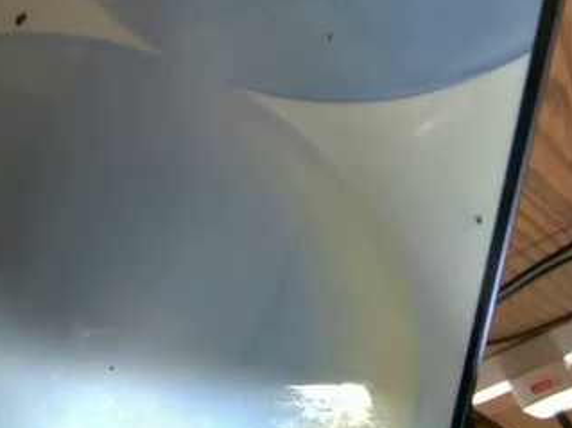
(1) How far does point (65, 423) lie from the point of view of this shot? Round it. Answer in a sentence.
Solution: Point (65, 423) lies at roughly 8 cm from the camera.
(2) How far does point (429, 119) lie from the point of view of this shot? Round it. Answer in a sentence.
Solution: Point (429, 119) lies at roughly 7 cm from the camera.
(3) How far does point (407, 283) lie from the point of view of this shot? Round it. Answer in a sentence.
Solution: Point (407, 283) lies at roughly 8 cm from the camera.
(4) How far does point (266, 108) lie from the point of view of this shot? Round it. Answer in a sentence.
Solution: Point (266, 108) lies at roughly 7 cm from the camera.
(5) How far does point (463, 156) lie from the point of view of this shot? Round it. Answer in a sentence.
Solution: Point (463, 156) lies at roughly 7 cm from the camera.
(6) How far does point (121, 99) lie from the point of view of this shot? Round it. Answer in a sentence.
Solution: Point (121, 99) lies at roughly 7 cm from the camera.
